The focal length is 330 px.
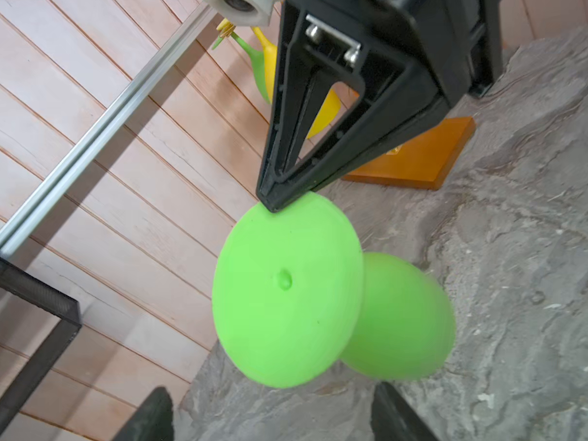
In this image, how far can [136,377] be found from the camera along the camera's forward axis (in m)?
0.567

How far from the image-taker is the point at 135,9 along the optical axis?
1.761ft

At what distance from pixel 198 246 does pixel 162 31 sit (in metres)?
0.372

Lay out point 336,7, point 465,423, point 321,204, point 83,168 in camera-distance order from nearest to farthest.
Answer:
point 336,7 → point 321,204 → point 465,423 → point 83,168

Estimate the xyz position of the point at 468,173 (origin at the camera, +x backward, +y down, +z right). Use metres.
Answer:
(-0.480, -0.062, 0.244)

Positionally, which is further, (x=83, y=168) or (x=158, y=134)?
(x=158, y=134)

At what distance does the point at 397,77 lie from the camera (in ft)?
0.340

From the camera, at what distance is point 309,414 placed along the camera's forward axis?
0.419 m

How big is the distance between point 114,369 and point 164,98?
1.485ft

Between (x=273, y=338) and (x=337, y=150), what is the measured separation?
2.86 inches

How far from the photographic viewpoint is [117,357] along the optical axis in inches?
21.61

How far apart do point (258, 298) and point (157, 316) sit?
52.0cm

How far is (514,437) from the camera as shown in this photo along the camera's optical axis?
0.293m

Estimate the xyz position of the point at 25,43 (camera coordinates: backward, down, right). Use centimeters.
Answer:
(-45.3, -24.6, -39.9)

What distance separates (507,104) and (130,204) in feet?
2.034

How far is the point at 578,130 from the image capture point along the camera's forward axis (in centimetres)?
41.6

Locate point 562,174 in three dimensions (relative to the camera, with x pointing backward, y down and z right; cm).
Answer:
(-39.8, -5.0, 30.5)

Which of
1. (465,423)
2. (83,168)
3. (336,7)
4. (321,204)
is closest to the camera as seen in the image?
(336,7)

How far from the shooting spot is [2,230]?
41.5 cm

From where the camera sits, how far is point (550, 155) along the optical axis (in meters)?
0.420

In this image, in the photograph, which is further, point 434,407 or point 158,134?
point 158,134

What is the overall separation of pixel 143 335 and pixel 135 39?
0.483 meters

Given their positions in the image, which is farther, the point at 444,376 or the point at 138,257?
the point at 138,257
